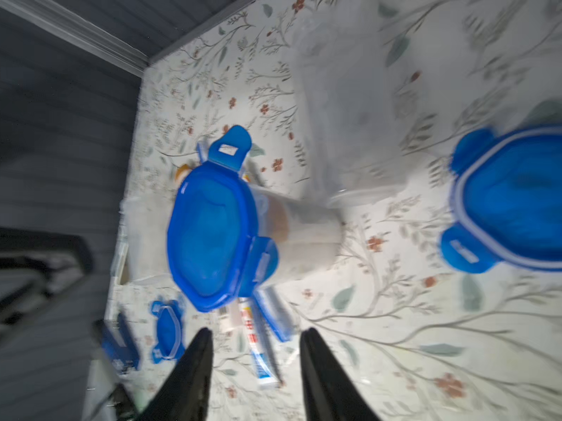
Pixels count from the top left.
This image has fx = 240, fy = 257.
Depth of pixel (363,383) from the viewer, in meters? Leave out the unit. 0.223
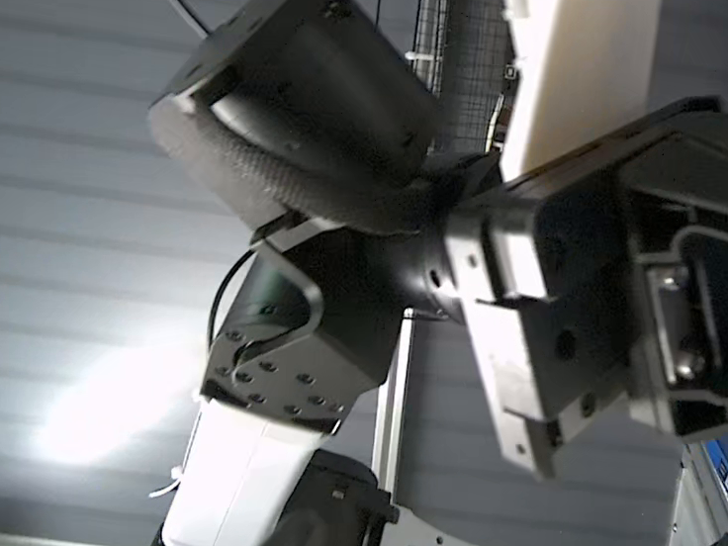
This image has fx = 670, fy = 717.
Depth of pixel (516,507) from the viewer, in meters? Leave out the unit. 0.886
